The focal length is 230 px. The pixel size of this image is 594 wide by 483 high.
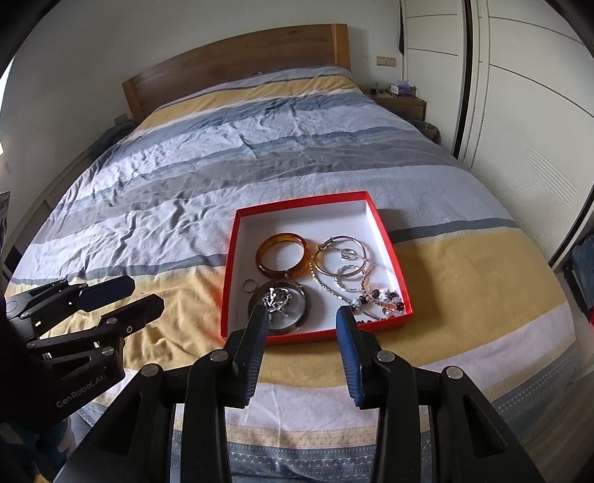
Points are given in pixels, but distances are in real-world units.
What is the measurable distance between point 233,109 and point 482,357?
131.8 centimetres

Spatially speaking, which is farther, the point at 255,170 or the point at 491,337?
the point at 255,170

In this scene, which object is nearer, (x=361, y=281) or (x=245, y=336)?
(x=245, y=336)

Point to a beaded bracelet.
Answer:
[380,299]

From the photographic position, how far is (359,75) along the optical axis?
1506 mm

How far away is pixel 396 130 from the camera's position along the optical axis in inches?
24.18

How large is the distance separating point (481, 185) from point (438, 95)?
126.4 centimetres

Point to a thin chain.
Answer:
[335, 288]

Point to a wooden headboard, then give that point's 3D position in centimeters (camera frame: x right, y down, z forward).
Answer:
(236,65), at (-45.8, -132.1, 135.1)

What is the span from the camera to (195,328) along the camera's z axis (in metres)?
0.26

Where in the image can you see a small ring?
(250, 286)

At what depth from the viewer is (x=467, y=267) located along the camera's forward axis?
0.847ft

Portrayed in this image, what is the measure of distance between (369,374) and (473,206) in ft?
1.40

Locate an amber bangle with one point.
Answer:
(284, 260)

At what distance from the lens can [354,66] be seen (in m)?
1.45

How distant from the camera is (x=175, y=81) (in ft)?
4.43

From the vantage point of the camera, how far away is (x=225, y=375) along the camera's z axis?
0.07 m

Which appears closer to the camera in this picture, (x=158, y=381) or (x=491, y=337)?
(x=158, y=381)

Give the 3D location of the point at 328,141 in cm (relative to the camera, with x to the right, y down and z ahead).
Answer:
(8.3, -26.6, 58.2)

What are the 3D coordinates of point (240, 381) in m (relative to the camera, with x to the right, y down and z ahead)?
(-0.019, 0.047, 0.067)

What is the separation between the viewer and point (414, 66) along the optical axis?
50.18 inches

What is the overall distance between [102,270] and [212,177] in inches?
13.01

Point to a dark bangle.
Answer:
(279,305)
